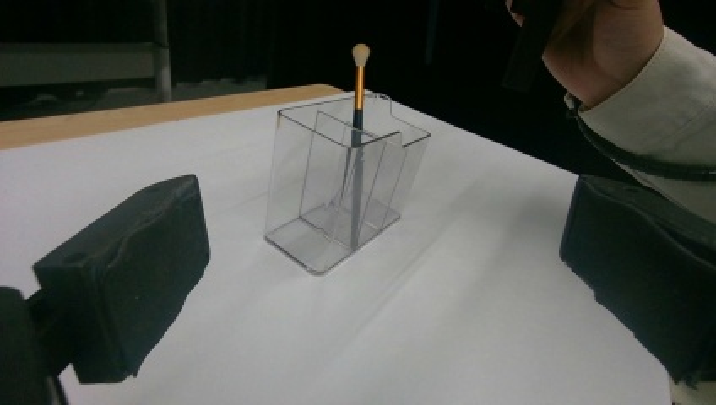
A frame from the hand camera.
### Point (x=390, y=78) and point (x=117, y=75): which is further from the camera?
Point (x=117, y=75).

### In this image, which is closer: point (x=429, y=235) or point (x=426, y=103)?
Point (x=429, y=235).

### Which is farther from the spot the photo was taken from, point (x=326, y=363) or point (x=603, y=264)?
Point (x=326, y=363).

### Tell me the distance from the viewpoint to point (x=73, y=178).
29.2 cm.

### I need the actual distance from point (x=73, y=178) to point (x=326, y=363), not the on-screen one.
25.4 cm.

